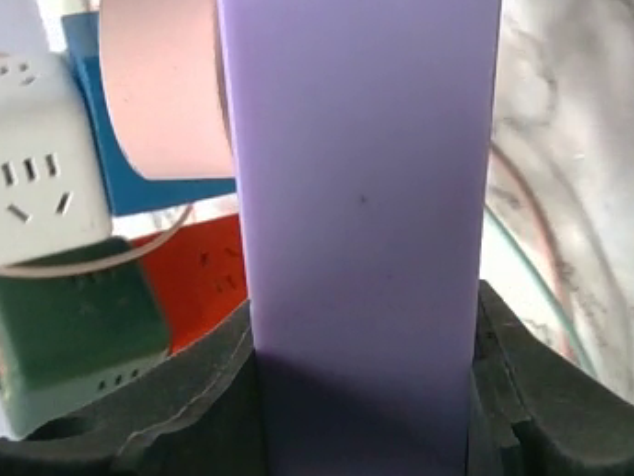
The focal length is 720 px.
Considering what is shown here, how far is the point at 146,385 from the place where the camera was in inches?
3.72

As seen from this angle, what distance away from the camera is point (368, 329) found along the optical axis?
97mm

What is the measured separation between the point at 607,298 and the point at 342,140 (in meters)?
0.16

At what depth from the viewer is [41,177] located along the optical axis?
253 millimetres

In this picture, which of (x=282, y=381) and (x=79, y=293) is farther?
(x=79, y=293)

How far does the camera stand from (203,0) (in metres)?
0.10

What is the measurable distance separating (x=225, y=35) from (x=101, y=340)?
222mm

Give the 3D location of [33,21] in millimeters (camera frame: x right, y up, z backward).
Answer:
(-282, 219, -754)

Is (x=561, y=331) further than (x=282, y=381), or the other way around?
(x=561, y=331)

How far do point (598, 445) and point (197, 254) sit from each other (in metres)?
0.27

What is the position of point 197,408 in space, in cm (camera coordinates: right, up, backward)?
(-1.3, -1.9, -8.5)

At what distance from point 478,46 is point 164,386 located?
0.06m

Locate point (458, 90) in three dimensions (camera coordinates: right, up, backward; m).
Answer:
(0.016, 0.017, -0.080)

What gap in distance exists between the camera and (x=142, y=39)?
99 mm

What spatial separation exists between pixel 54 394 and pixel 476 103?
0.789ft

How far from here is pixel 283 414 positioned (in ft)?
0.35

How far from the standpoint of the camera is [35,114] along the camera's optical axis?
0.801 ft

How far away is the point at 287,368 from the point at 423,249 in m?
0.03

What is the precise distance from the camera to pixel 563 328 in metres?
0.23

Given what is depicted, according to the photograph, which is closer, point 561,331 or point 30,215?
point 561,331

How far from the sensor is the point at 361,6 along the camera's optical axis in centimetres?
7.6

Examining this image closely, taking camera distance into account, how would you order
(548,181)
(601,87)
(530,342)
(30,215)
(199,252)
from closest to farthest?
(530,342) → (601,87) → (548,181) → (30,215) → (199,252)

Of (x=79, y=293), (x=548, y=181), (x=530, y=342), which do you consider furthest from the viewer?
(x=79, y=293)
